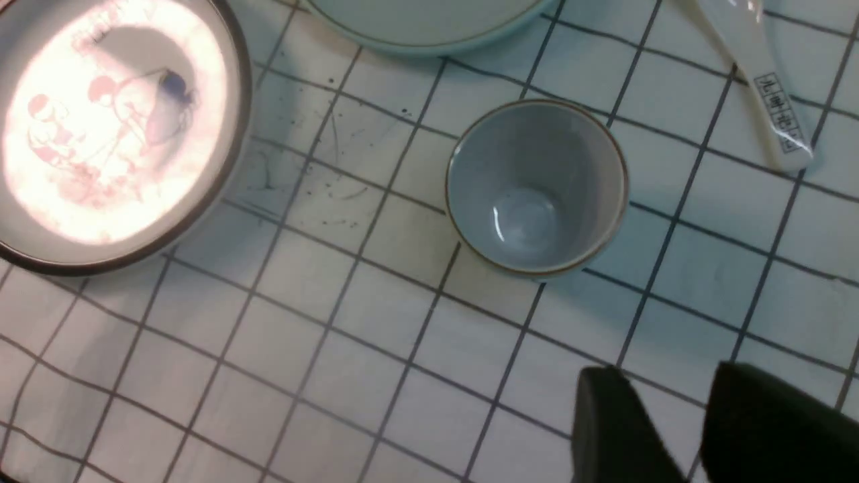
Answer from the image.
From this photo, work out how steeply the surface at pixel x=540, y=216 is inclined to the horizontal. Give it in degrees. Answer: ~5 deg
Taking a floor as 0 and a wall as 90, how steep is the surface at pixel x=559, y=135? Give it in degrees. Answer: ~77 deg
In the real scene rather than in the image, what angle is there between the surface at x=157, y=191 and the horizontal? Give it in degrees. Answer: ~2 deg
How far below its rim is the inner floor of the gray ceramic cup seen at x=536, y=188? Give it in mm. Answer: ~76 mm
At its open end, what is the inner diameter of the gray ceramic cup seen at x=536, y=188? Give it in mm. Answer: ~66 mm
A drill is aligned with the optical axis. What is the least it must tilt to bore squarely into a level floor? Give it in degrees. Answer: ~13 deg
